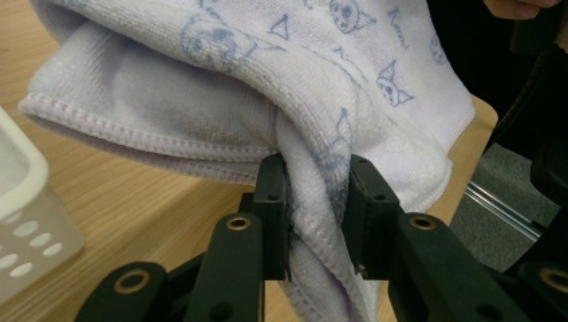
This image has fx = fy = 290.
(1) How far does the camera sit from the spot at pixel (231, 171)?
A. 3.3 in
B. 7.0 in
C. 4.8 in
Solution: C
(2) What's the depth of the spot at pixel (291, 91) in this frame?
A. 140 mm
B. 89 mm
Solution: B
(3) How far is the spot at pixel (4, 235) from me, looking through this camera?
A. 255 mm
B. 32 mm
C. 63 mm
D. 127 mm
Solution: D
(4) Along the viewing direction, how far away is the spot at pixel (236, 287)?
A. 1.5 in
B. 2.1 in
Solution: B
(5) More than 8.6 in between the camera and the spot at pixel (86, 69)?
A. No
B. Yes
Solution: A
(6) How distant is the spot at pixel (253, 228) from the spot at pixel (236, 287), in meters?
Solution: 0.018 m
